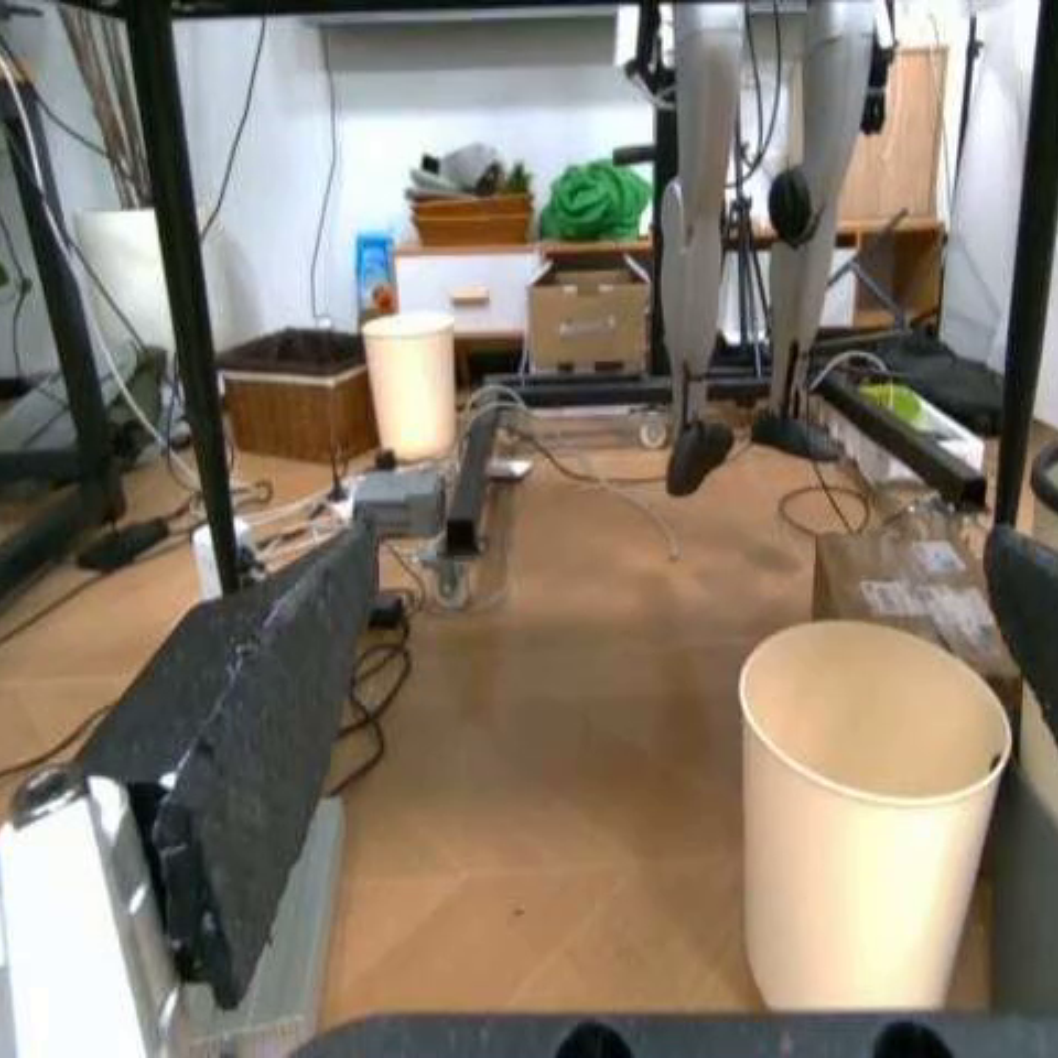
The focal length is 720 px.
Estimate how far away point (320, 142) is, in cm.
241.5
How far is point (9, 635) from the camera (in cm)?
128.3
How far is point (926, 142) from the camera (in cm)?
226.4
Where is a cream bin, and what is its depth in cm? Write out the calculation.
Pixel: (867, 807)
Endpoints: (743, 817), (990, 812)
Span in pixels = sqrt((990 - 743)**2 + (817 - 812)**2) = 247 px
Physical span ~ 19.8 cm
Distance from the camera = focal length * physical span / span in pixels = 720 * 19.8 / 247 = 57.7 cm
